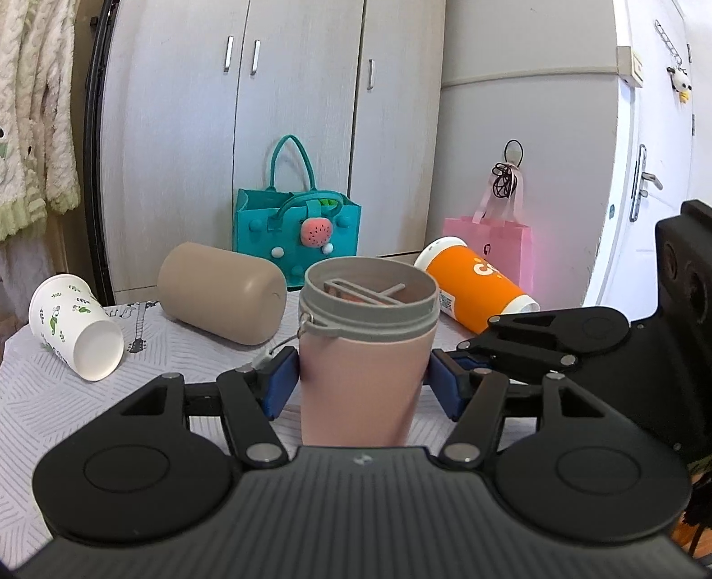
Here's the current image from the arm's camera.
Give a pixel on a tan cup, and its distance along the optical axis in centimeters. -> column 221, row 293, 25 cm
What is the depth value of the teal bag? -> about 72 cm
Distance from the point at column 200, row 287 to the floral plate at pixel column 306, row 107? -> There isn't a floral plate in this view.
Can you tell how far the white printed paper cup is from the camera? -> about 17 cm
